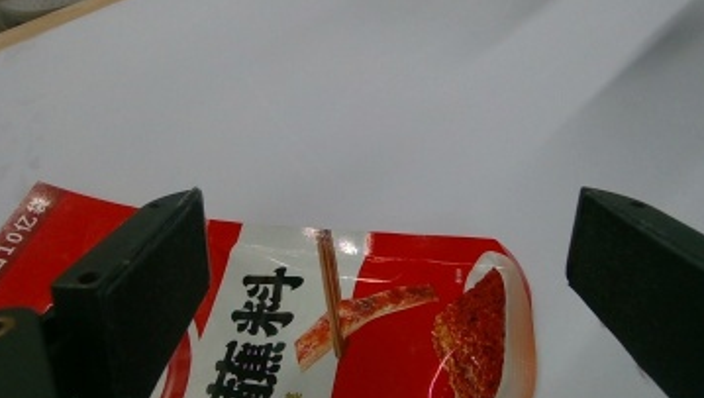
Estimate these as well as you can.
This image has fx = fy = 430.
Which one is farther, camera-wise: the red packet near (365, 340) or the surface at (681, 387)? The red packet near (365, 340)
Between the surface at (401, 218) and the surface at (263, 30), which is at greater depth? The surface at (263, 30)
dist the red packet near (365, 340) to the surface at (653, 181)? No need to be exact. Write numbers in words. Fifteen centimetres
